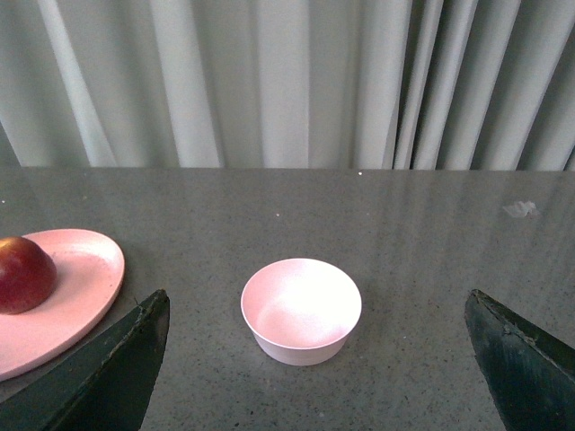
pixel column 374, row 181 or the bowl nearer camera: the bowl
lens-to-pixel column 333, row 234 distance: 0.529 m
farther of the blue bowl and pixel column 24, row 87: blue bowl not visible
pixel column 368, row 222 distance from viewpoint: 0.557 m
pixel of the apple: column 22, row 275
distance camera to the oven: no oven in this image
